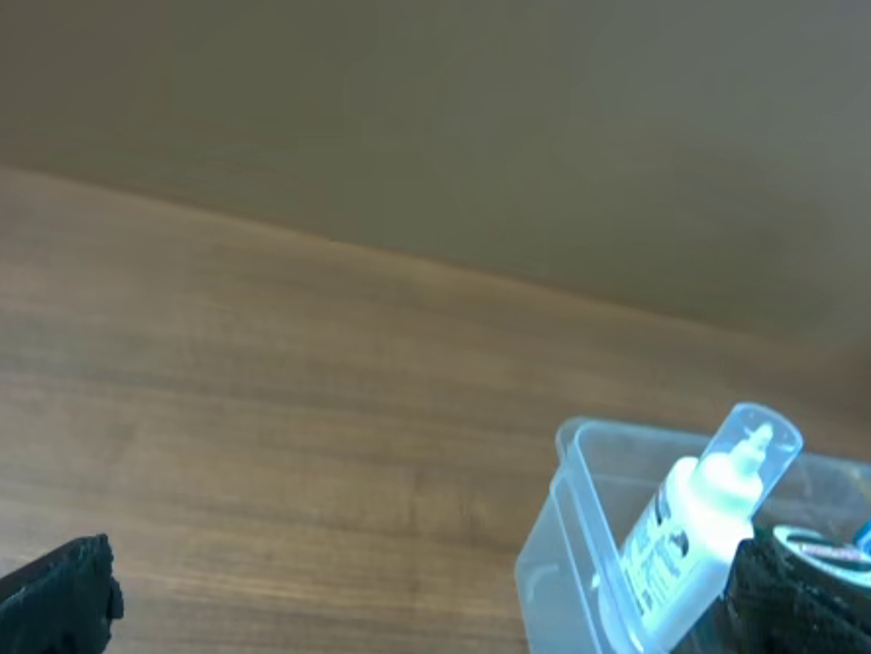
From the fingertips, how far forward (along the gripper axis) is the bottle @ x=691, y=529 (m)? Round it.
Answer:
0.14
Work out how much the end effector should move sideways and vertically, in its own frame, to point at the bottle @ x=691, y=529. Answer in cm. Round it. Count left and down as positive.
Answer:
-11, 12
